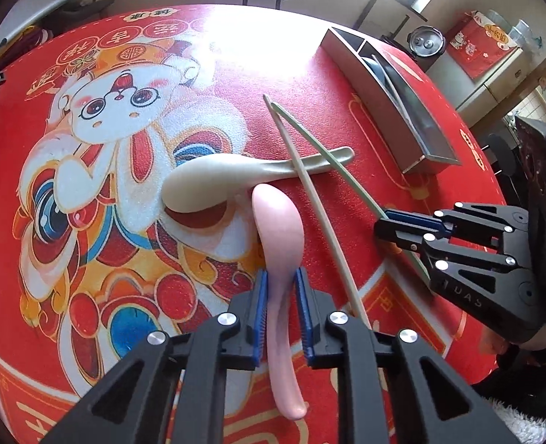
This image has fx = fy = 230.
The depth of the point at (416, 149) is 18.8 cm.
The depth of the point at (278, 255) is 12.2 cm.
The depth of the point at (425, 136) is 24.8 cm.
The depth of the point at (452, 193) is 24.5 cm.
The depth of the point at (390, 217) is 16.8 cm.
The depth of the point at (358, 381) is 4.6 cm.
